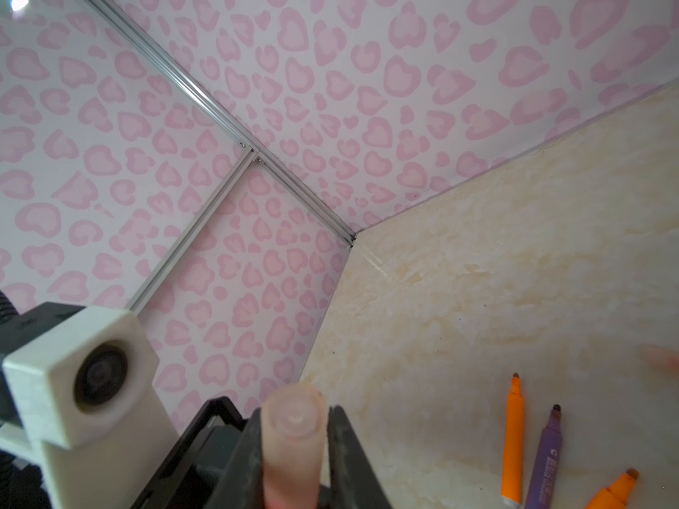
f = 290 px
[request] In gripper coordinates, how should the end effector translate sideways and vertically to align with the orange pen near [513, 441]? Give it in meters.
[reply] right by 0.221 m / down by 0.196 m
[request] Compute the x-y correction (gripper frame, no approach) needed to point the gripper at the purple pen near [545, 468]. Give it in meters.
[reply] right by 0.227 m / down by 0.188 m
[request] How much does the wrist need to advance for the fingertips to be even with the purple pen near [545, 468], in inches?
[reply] ~3.6 in
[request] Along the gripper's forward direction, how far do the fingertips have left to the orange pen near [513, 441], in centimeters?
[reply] ~12.0 cm
